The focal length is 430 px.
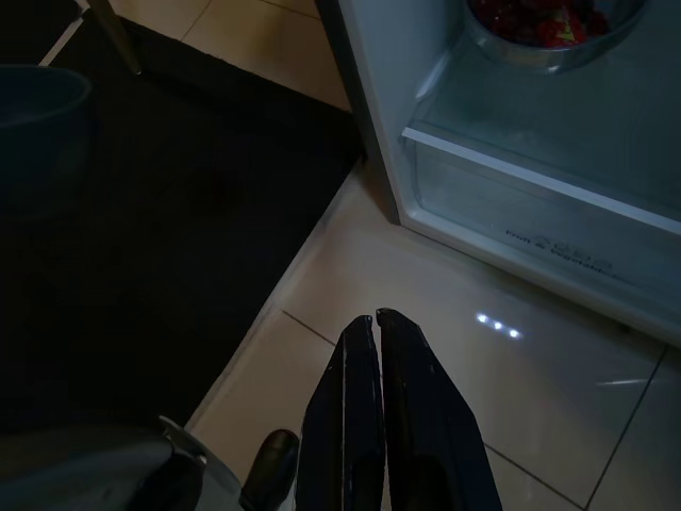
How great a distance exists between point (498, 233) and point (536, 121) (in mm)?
178

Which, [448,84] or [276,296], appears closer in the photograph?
[448,84]

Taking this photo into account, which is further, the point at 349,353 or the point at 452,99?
the point at 452,99

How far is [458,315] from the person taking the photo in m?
0.692

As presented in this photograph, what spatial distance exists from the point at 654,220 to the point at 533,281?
0.269m

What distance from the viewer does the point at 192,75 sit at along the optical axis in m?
0.970

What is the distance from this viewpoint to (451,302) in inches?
27.55

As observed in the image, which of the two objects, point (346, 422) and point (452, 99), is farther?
point (452, 99)

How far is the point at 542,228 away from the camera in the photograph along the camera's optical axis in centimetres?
53.2

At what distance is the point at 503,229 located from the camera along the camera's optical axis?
591 millimetres

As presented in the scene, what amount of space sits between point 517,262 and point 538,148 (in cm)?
20.5

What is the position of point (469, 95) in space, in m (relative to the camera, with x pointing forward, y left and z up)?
(0.500, -0.150, 0.180)

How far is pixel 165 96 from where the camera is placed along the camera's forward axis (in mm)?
968

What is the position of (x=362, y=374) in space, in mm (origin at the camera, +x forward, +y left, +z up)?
(81, -4, -23)

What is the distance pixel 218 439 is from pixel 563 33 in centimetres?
74.4

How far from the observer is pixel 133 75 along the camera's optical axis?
1016 mm

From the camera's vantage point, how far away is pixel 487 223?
599 mm
